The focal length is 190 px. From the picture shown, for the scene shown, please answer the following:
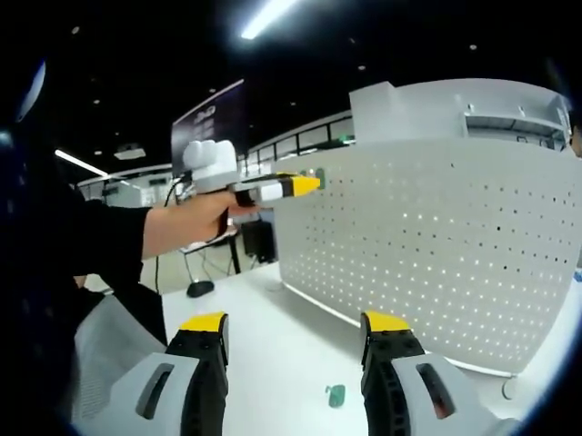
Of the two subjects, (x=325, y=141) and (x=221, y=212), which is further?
(x=325, y=141)

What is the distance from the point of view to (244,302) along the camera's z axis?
0.497m

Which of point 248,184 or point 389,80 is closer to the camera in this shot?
point 248,184

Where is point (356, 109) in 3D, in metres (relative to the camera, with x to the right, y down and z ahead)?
(0.976, -1.819, 2.539)

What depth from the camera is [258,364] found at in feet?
0.924

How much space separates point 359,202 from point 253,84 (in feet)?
9.804

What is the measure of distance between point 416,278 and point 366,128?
112.92 inches

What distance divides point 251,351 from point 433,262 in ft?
1.194

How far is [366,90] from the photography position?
7.504ft

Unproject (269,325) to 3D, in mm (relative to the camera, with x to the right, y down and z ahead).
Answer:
(-57, 235, 400)

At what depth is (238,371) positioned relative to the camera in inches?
10.27

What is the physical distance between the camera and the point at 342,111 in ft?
10.940

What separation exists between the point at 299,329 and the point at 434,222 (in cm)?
34.1

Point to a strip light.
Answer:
[266, 16]

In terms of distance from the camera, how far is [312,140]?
4.374 meters

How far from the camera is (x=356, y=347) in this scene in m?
0.308

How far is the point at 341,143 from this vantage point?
3.794m
